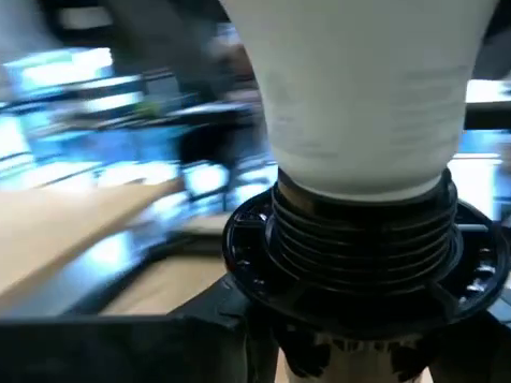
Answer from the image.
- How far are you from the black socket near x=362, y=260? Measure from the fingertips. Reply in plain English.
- The separation between the fingertips and the black socket near x=362, y=260 measures 4.5 cm.
